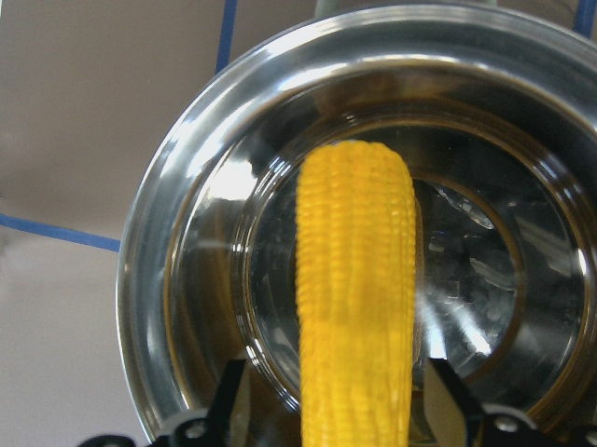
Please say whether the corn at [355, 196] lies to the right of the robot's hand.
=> Yep.
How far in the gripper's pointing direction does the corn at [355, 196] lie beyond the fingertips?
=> About 0.030 m.
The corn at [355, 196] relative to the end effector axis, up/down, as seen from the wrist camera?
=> Up 0.067 m.
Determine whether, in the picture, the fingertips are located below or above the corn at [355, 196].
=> Below.
